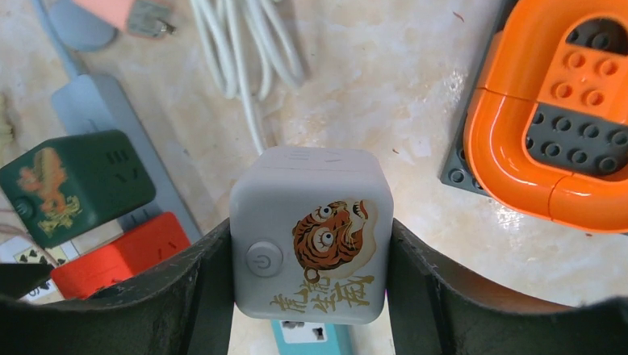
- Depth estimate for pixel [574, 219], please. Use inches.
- Pixel [574, 219] sits about 7.8 inches away.
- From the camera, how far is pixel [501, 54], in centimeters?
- That's 19.1 centimeters.
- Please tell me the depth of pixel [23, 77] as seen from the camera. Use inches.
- About 11.6 inches from the camera.
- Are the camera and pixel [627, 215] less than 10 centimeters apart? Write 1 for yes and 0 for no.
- 0
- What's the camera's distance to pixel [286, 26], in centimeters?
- Around 23.8 centimeters.
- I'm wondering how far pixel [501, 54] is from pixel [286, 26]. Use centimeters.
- It comes to 13.7 centimeters.
